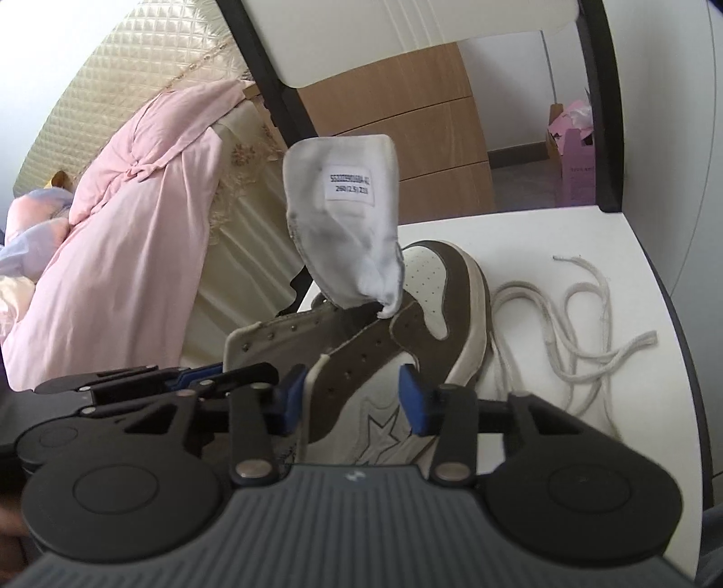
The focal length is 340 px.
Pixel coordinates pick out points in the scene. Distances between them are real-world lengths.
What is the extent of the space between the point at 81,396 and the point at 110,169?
2.331ft

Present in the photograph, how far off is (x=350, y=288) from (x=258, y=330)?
6.0cm

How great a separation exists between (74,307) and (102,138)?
1.020 m

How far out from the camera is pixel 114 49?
26.77 inches

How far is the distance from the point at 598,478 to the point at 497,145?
1193mm

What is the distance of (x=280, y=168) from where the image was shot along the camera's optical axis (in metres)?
0.816

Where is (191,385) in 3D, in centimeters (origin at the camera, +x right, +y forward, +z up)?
(-8.6, 16.2, -5.0)

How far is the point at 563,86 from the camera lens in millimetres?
702

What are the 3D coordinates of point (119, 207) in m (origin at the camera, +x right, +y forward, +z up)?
(-0.394, 0.458, 0.142)

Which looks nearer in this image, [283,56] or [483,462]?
[483,462]

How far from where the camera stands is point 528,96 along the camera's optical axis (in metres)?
0.843

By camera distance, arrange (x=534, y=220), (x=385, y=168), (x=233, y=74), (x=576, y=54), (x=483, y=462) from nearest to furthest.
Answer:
(x=385, y=168), (x=483, y=462), (x=534, y=220), (x=576, y=54), (x=233, y=74)

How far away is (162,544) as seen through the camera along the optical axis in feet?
0.111

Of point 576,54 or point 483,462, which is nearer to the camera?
point 483,462

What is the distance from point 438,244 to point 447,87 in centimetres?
43.2

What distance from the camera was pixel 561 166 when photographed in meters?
0.614

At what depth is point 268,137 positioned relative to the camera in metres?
0.798

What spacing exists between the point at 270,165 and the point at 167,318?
0.492 m

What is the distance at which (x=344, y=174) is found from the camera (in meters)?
0.163

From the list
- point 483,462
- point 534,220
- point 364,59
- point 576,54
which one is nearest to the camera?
point 483,462

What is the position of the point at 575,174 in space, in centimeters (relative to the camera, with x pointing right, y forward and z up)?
(50.0, 60.2, 26.2)

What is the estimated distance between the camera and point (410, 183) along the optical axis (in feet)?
2.243

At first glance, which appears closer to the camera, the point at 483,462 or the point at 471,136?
the point at 483,462
